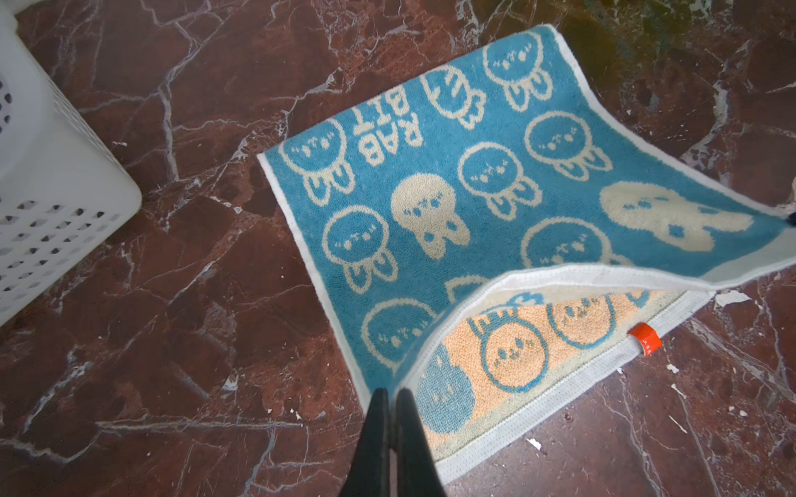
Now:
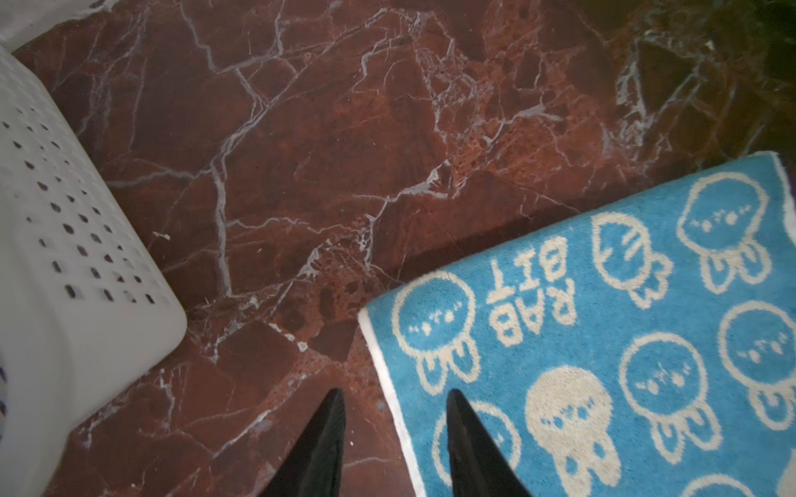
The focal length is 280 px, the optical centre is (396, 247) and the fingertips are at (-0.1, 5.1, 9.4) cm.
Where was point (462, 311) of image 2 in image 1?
[336, 139]
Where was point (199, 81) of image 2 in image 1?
[146, 33]
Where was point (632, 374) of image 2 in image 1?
[466, 172]
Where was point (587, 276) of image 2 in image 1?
[426, 110]
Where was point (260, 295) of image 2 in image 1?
[202, 176]
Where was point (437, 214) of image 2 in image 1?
[336, 104]
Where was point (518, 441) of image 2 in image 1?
[386, 227]
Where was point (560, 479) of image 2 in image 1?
[422, 247]
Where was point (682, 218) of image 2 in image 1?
[485, 61]
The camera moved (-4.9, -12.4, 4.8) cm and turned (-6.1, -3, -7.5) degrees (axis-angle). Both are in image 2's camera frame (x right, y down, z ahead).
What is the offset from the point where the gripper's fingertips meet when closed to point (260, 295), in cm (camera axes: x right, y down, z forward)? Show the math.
Match in image 1: (202, 176)
Lens distortion: small
With the camera's turn undone = (202, 176) rotated by (6.1, 3, 7.5) degrees = (229, 122)
Shift in y = 122 - 295 = -173 px
Pixels from centre = 122 - 247 = -125 px
Depth = (focal length · move down - pixels from centre · move ahead) / shift = (280 · (-12.4) - (-125) · 4.8) / (-173) = (-3472 - (-600)) / (-173) = -2872 / (-173) = 16.6 cm
Right of the camera ≈ -8.1 cm
Down from the camera ≈ 2.7 cm
Offset = (right, down, depth) - fingertips = (-8.1, 2.7, 16.6) - (-0.1, 5.1, 9.4) = (-8.0, -2.4, 7.2) cm
Between the fingers? no
